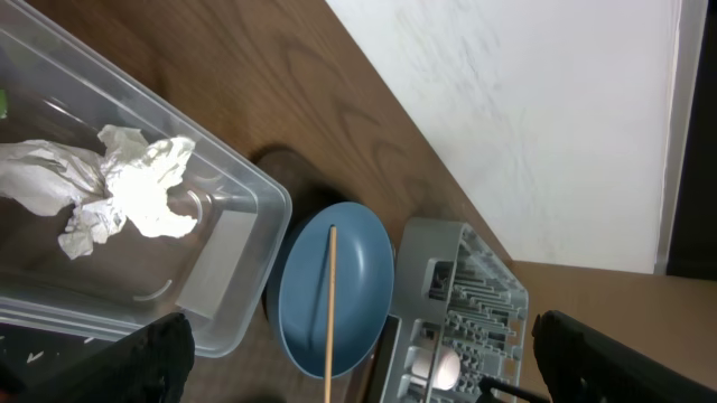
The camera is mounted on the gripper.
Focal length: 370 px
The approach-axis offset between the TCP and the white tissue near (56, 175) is 5.4 inches.
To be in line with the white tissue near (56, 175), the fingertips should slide 7.4 inches to the left.
